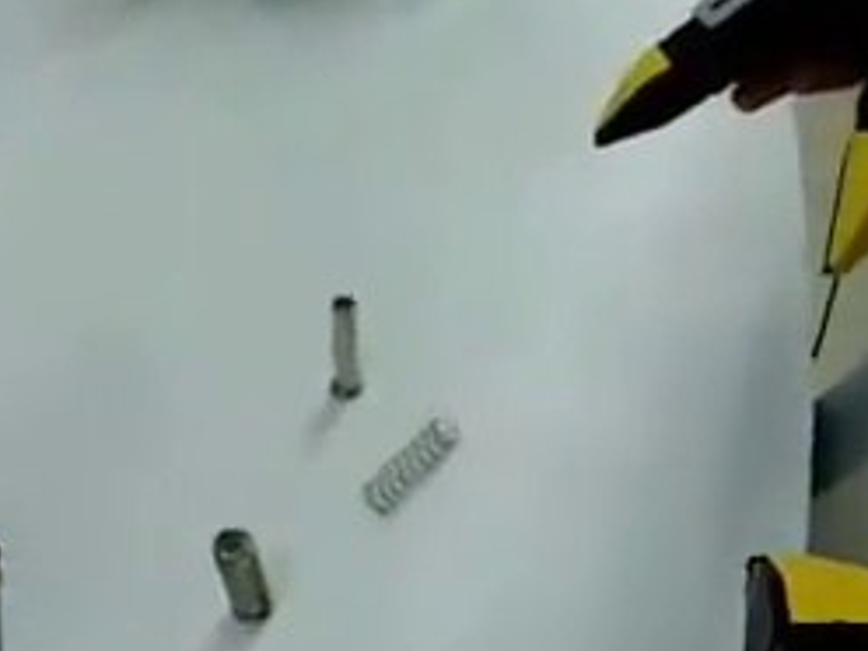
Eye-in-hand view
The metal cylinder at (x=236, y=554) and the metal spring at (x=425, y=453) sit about 11.4 cm from each other.
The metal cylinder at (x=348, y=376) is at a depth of 34.1 cm.
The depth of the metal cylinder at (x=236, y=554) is 22.8 cm.
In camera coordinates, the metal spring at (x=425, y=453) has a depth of 31.9 cm.
